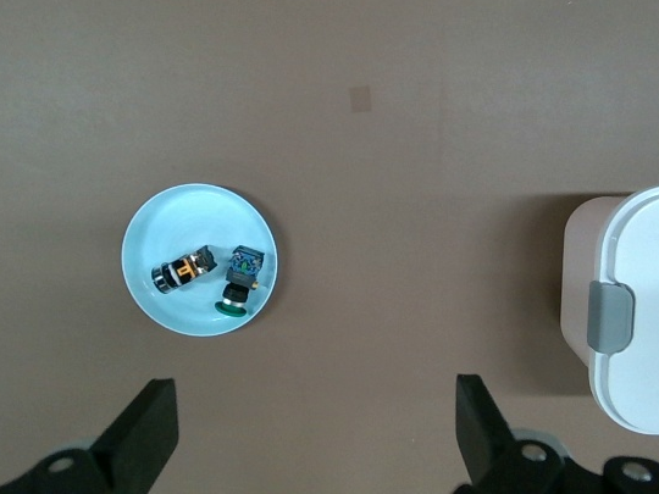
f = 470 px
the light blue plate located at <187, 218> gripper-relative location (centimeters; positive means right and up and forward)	-18.5, 1.2, 40.4
